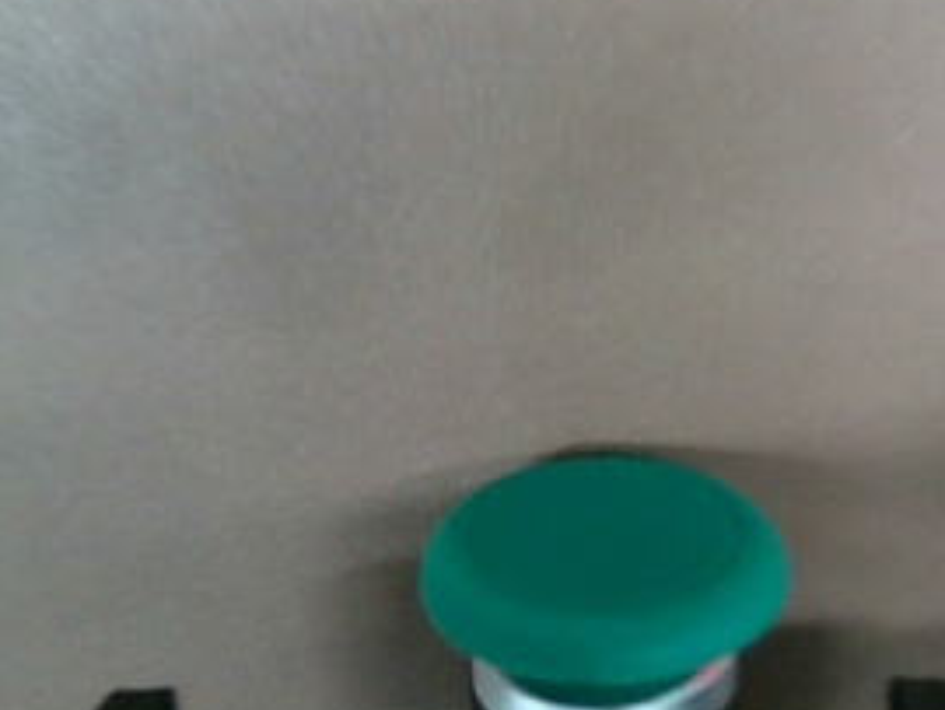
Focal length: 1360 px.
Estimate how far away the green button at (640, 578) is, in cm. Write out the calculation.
Real size ≈ 3.8 cm
Endpoints: (421, 578), (789, 578)
Size in the image = 789 − 421 = 368 px
Distance from the camera = focal length × real size ÷ size in the image = 1360 × 3.8 ÷ 368 = 14.0 cm
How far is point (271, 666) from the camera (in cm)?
17.1
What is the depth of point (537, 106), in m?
0.151
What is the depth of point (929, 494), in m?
0.158
